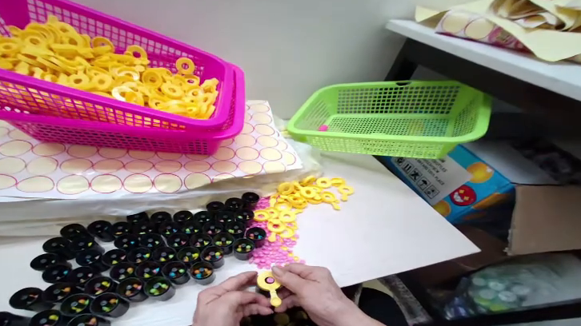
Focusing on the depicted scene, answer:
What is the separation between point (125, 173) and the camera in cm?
36.0

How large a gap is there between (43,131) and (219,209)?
11.35 inches

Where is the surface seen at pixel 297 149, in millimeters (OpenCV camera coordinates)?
(12, -30, 522)

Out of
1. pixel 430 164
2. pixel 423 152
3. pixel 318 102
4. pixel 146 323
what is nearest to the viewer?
pixel 146 323

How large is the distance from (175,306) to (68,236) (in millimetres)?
206

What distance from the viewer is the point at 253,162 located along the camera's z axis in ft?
1.453

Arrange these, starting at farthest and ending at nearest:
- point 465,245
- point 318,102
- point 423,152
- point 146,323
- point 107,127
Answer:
point 318,102 > point 423,152 > point 465,245 > point 107,127 > point 146,323

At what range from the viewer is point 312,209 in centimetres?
47.0

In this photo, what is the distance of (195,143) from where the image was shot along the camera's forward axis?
387mm

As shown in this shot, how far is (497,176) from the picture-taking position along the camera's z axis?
51.4cm

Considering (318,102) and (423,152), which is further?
(318,102)

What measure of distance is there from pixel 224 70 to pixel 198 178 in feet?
0.825

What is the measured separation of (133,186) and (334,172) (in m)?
0.400

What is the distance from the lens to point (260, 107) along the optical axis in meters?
0.584

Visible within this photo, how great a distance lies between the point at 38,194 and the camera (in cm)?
30.8

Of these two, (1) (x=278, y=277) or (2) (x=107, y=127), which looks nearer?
(1) (x=278, y=277)

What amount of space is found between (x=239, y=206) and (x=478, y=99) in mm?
504

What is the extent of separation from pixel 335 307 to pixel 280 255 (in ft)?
0.467

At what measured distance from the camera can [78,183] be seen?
335mm

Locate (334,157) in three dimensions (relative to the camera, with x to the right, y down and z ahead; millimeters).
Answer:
(96, -11, 615)

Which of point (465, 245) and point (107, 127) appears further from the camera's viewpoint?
point (465, 245)

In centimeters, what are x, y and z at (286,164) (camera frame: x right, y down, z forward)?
(-0.9, 0.6, 47.1)

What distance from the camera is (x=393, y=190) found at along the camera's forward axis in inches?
22.10
